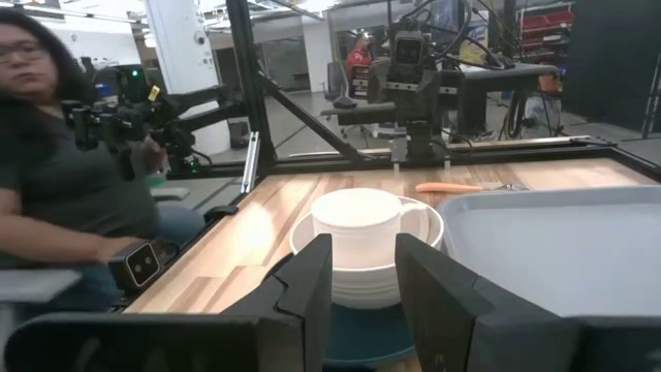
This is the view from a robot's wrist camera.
Query: Give me the depth of the white bowl located at (366, 288). In cm, please. Digits only.
Result: 28.2
Query: What is the current distance between the fingertips and the smooth white cup in cm? Digits only.
Result: 19.2
Query: What's the remaining forward stroke to the tray located at (563, 246) in cm? Digits only.
Result: 25.7
Query: How do I reposition the tool tip sideways and up or down so it's aimed at the white bowl located at (366, 288) in cm?
Result: 1.8 right, 12.2 down
Query: In the wrist image, what vertical offset does the tray located at (563, 246) have from the end effector's pointing axis in cm?
Result: 15.0 down
